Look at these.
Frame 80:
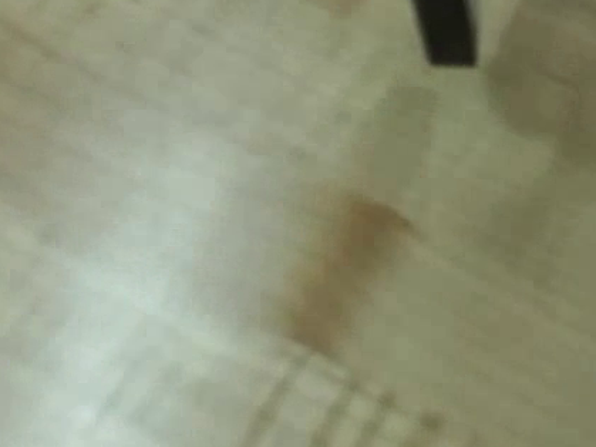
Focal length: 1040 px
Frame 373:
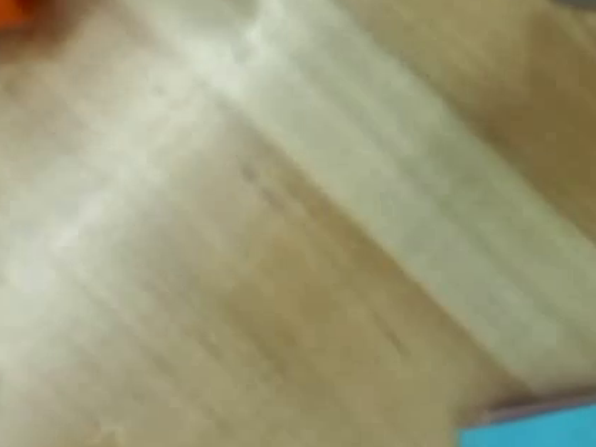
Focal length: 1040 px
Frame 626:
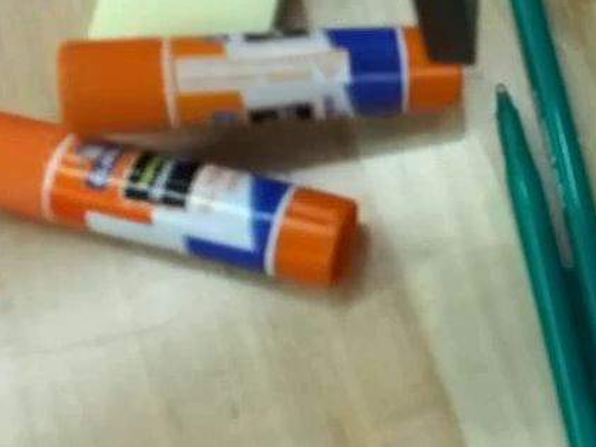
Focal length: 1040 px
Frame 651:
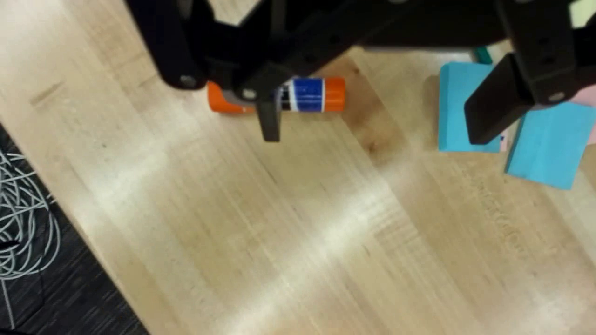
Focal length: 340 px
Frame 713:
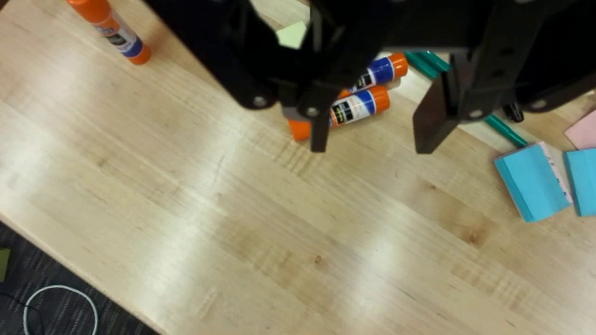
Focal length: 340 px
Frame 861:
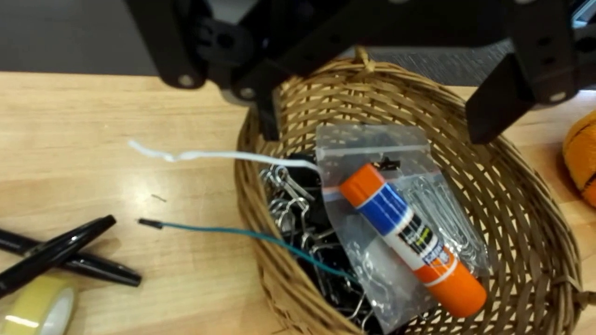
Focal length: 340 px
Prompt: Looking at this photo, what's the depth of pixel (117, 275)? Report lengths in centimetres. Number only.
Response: 23.6

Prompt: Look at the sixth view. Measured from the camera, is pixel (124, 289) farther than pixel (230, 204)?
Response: nope

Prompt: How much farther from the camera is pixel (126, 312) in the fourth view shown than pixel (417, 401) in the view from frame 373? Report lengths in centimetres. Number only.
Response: 79.5

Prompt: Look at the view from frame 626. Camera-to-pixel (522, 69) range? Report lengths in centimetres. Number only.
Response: 22.1

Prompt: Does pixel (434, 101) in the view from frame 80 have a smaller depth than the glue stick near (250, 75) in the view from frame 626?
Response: yep

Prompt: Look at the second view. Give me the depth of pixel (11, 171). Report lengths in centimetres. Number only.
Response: 20.9

